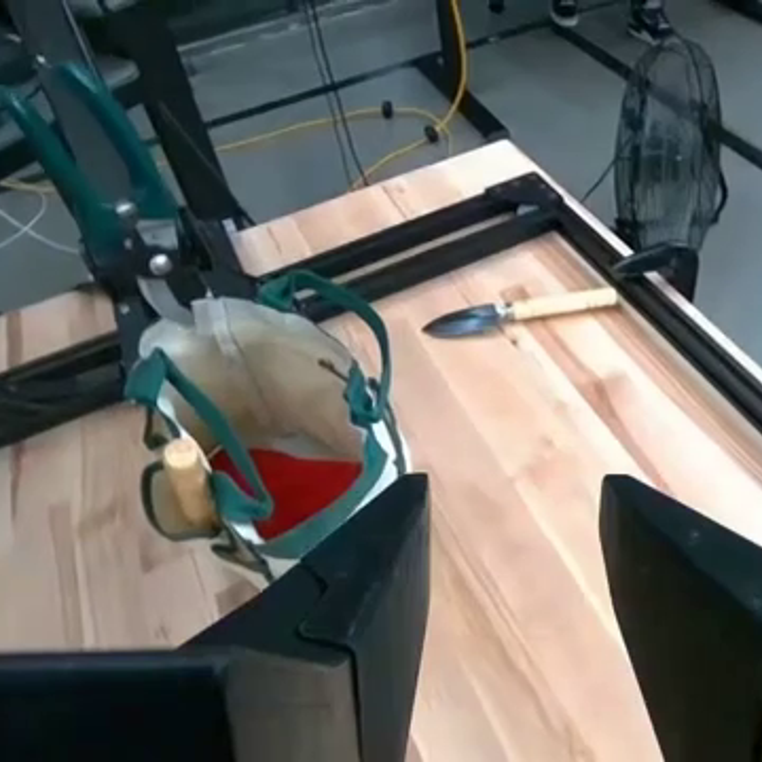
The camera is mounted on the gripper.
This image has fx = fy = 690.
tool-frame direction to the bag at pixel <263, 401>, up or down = Down.
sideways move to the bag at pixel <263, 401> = Left 15.6 cm.
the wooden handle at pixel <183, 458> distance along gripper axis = 21.3 cm.
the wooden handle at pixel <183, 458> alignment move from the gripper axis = Left 15.2 cm and down 10.2 cm.
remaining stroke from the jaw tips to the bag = 36.4 cm.
